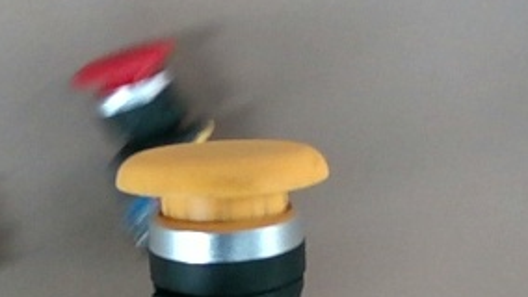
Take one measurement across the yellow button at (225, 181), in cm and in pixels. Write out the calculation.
Physical size ~ 4.0 cm
Opposite edges: (118, 181), (318, 181)
Apparent size = 318 - 118 = 200 px
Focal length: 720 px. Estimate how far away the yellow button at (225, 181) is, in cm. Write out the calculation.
Depth = focal length * physical size / apparent size = 720 * 4.0 / 200 = 14.4 cm
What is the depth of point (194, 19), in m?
0.300
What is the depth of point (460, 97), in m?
0.307
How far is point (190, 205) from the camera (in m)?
0.136
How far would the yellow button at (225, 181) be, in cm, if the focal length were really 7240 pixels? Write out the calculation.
Depth = focal length * physical size / apparent size = 7240 * 4.0 / 200 = 144.8 cm
